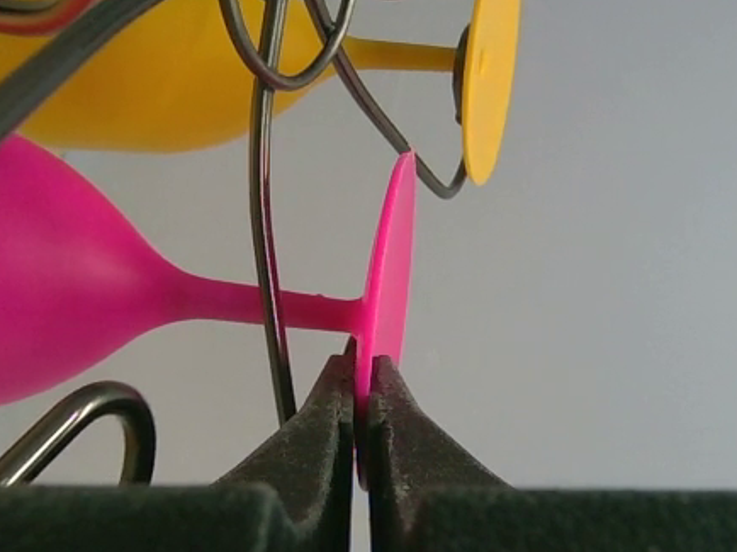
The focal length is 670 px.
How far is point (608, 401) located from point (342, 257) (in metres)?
0.19

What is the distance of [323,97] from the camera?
18.98 inches

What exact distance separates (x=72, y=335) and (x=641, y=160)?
37.6 cm

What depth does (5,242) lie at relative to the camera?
139 millimetres

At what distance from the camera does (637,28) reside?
1.448 feet

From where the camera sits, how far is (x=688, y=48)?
43.1 centimetres

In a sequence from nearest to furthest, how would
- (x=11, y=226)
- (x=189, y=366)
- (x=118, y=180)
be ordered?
1. (x=11, y=226)
2. (x=189, y=366)
3. (x=118, y=180)

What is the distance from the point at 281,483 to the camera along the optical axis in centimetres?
8.0

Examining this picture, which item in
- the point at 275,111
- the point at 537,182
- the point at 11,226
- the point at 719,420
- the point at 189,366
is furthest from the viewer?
the point at 189,366

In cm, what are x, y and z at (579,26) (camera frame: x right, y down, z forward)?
(14.2, -16.7, 45.0)

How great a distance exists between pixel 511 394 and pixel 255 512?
39.6 cm

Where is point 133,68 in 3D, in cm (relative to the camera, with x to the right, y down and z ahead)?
(-7.7, -6.8, 21.9)

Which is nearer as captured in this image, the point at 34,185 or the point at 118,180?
the point at 34,185

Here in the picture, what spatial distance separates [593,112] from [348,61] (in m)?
0.32

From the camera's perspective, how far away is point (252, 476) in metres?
0.08

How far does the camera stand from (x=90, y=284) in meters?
0.15

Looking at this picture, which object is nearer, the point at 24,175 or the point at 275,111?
the point at 24,175

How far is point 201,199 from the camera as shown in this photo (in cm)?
48.8

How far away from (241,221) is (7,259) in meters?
0.34

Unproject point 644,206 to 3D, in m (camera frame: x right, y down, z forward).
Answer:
(0.173, -0.043, 0.420)

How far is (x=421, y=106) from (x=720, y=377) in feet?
0.84

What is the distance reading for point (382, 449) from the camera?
93 mm

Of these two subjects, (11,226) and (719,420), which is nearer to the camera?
(11,226)
